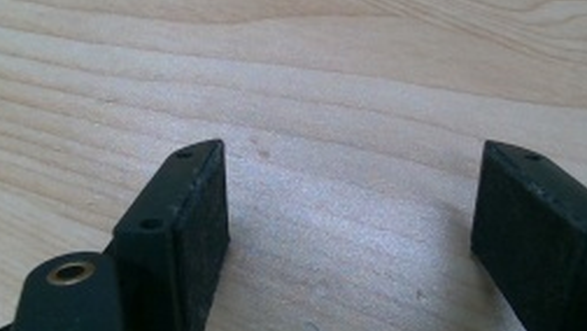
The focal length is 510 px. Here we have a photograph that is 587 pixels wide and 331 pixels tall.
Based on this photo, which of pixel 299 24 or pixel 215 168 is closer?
pixel 215 168

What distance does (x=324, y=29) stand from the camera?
0.14m

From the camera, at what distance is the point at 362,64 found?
0.436ft

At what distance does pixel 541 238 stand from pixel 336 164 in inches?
2.11

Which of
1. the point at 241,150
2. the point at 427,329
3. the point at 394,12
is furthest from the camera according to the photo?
the point at 394,12

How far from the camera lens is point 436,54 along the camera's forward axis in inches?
5.26

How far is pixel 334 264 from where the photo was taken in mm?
107

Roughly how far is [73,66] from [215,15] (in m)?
0.04

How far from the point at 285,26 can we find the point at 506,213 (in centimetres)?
8.3

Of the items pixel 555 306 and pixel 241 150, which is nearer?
pixel 555 306

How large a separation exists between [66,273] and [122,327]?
0.01 meters

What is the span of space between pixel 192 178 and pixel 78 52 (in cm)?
7.8

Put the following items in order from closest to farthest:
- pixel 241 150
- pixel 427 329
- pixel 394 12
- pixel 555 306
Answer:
1. pixel 555 306
2. pixel 427 329
3. pixel 241 150
4. pixel 394 12

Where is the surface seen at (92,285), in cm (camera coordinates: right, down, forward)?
(-2.4, 1.5, 6.2)

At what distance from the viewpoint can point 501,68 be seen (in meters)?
0.13

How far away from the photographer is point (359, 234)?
11.0cm

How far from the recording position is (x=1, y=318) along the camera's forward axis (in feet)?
0.34

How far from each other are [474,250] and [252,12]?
8.7cm

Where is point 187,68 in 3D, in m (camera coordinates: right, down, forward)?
(-0.028, -0.025, 0.133)

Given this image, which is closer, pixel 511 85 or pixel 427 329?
pixel 427 329

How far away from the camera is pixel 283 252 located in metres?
0.11

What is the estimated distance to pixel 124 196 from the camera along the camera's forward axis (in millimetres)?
116

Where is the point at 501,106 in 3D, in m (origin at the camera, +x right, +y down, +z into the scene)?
(0.052, -0.015, 0.125)
